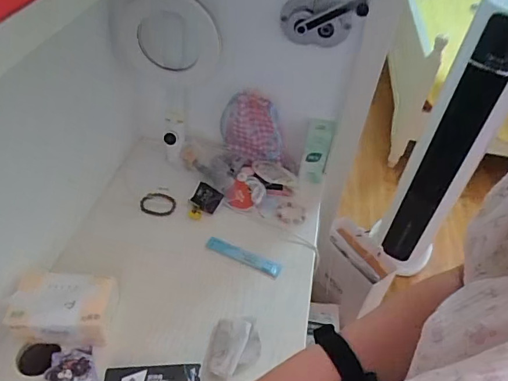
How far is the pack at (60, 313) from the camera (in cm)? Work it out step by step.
Opposite edges: (8, 300), (114, 309)
True size ≈ 16.8 cm
Size in pixels = √((114 - 8)² + (309 - 300)²) = 106 px
Focal length ≈ 440 px
Distance = focal length · true size / size in pixels = 440 · 16.8 / 106 = 69.7 cm
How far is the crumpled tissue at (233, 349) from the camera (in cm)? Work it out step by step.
Opposite edges: (226, 318), (226, 380)
True size ≈ 10.1 cm
Size in pixels = 380 - 318 = 62 px
Distance = focal length · true size / size in pixels = 440 · 10.1 / 62 = 71.7 cm
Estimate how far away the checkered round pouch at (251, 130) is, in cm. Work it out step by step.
Opposite edges: (251, 90), (251, 160)
True size ≈ 15.8 cm
Size in pixels = 160 - 90 = 70 px
Distance = focal length · true size / size in pixels = 440 · 15.8 / 70 = 99.3 cm
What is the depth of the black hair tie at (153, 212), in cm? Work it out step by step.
Opposite edges: (140, 200), (175, 208)
True size ≈ 7.7 cm
Size in pixels = √((175 - 140)² + (208 - 200)²) = 36 px
Distance = focal length · true size / size in pixels = 440 · 7.7 / 36 = 94.1 cm
